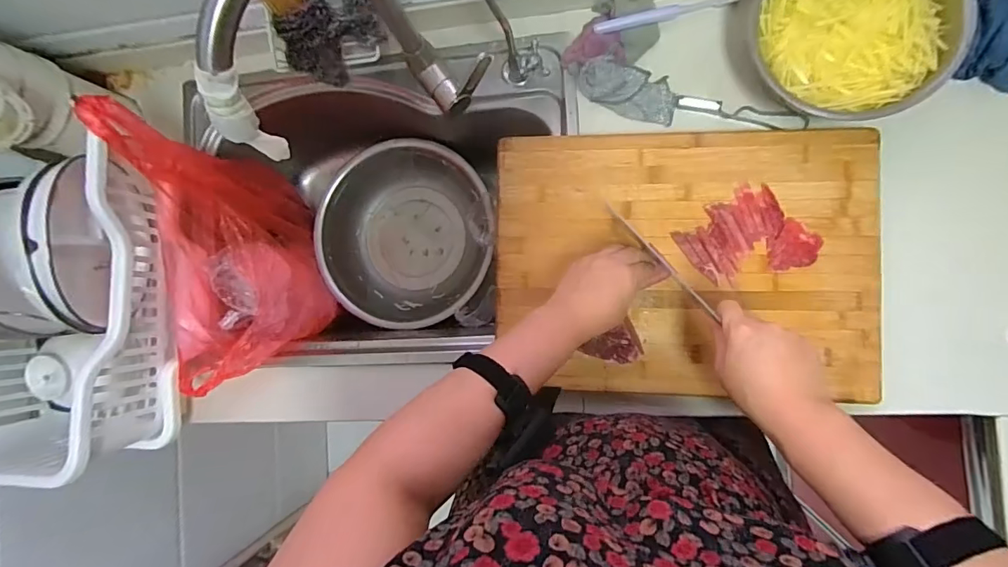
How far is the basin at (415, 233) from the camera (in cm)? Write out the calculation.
Edges: (407, 137), (406, 329)
Real size ≈ 33.3 cm
Size in the image = √((407 − 406)² + (329 − 137)²) = 192 px
Focal length ≈ 470 px
Depth = focal length × real size / size in the image = 470 × 33.3 / 192 = 81.5 cm
